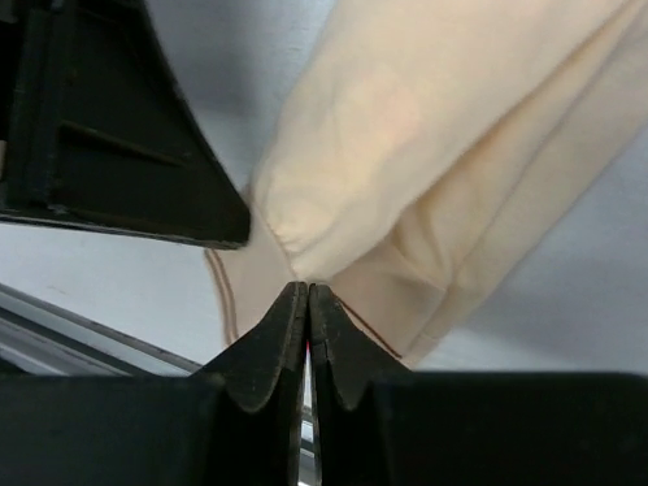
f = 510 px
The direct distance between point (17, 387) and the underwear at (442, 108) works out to 0.150 m.
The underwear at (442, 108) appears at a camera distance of 0.161 m.
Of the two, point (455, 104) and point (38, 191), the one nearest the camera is point (38, 191).
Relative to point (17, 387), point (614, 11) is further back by 0.110 m.
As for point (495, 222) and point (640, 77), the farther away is point (495, 222).
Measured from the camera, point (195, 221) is 0.167 m away.
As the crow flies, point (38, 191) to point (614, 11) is 0.162 m.
